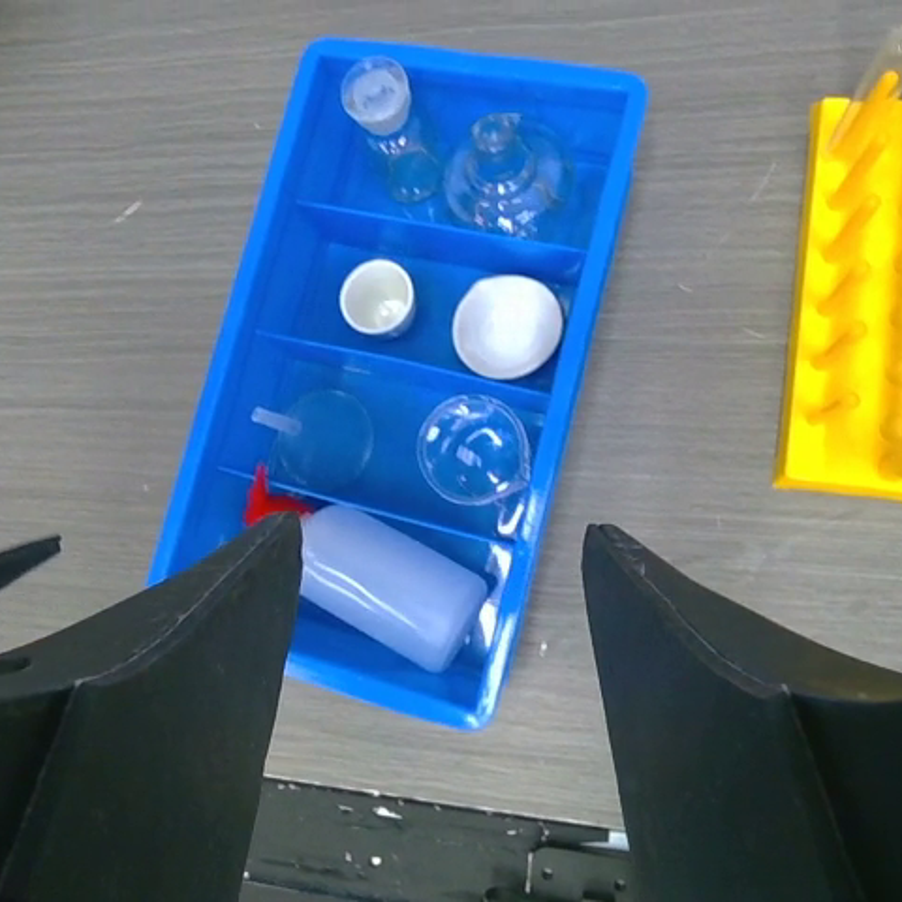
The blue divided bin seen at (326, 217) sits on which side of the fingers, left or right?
Left for the blue divided bin seen at (326, 217).
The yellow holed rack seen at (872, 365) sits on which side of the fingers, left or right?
Right for the yellow holed rack seen at (872, 365).
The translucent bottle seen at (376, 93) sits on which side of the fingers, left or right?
Left for the translucent bottle seen at (376, 93).
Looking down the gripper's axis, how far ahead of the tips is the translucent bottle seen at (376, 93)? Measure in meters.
The translucent bottle seen at (376, 93) is 0.325 meters ahead.
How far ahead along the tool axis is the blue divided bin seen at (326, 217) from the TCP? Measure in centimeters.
Approx. 31.1 centimeters.
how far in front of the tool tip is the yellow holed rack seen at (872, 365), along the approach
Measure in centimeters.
21.6 centimeters in the pointing direction.
